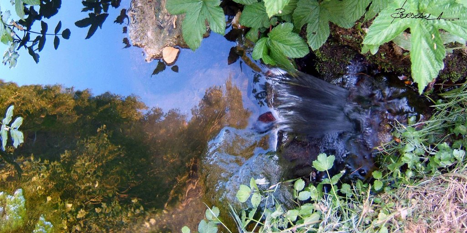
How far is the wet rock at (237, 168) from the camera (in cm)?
88.8
